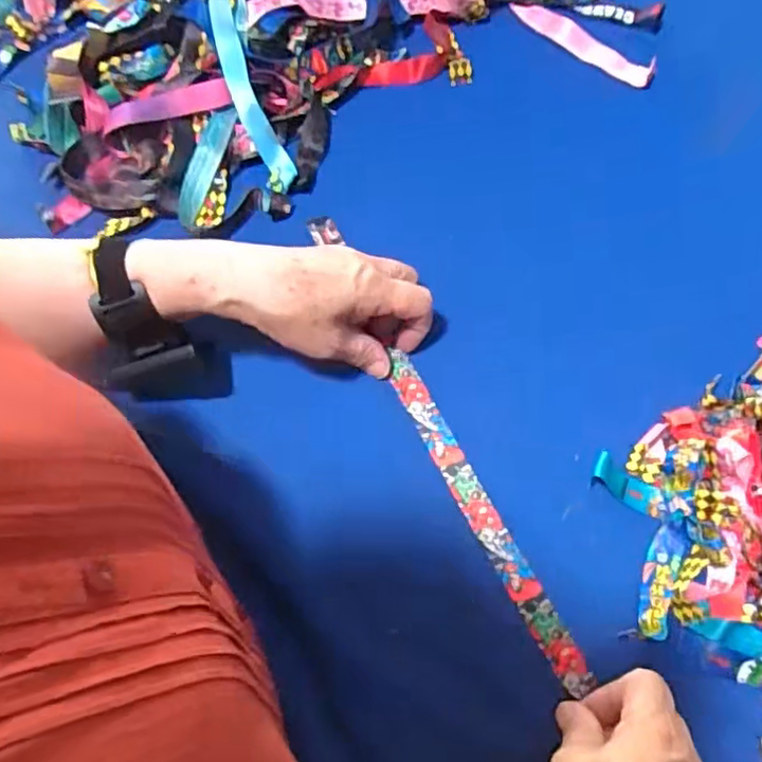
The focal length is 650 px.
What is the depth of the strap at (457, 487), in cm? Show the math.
Endpoints: (312, 221), (585, 693)
Actual size: about 39.5 cm
Size in the image = sqrt((585 - 312)^2 + (693 - 221)^2) = 545 px
Depth = focal length * actual size / size in the image = 650 * 39.5 / 545 = 47.1 cm
